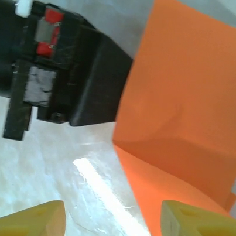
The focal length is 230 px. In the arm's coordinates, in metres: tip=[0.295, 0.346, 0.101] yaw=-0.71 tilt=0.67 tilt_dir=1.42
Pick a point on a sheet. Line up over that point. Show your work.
Sheet: at (199, 86)
Going straight down, the gripper lands at: (159, 181)
Error right in the picture ≈ 0.033 m
Error up in the picture ≈ 0.067 m
Picture right, in the arm's axes = (cos(yaw), sin(yaw)) = (cos(-0.71), sin(-0.71)) = (0.758, -0.652)
Picture up, in the arm's axes = (-sin(yaw), cos(yaw)) = (0.652, 0.758)
Move = error right · picture right + error up · picture up = 0.033 · (0.758, -0.652) + 0.067 · (0.652, 0.758) = (0.069, 0.029) m
New position = tip + move = (0.295, 0.346) + (0.069, 0.029) = (0.364, 0.375) m
Distance to move = √(0.069² + 0.029²) = 0.075 m
Lined up before the move (within 0.02 m)? 0.075 ≥ 0.02, so no
